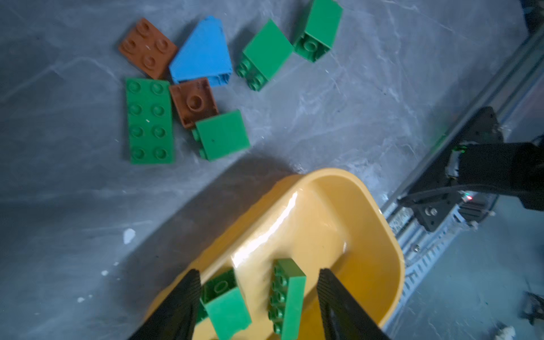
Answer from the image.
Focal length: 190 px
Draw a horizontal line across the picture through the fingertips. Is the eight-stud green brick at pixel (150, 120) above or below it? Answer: above
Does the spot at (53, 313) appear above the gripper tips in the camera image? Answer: no
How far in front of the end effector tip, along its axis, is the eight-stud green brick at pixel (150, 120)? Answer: 3.7 inches
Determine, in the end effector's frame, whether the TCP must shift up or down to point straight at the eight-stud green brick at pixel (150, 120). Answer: up
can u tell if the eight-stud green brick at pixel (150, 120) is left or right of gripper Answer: left
